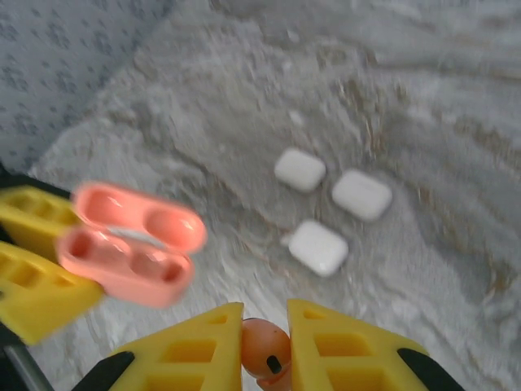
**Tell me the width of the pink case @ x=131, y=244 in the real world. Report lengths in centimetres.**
5.6

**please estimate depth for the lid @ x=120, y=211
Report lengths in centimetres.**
14.7

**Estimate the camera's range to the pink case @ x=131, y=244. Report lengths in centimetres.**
14.6

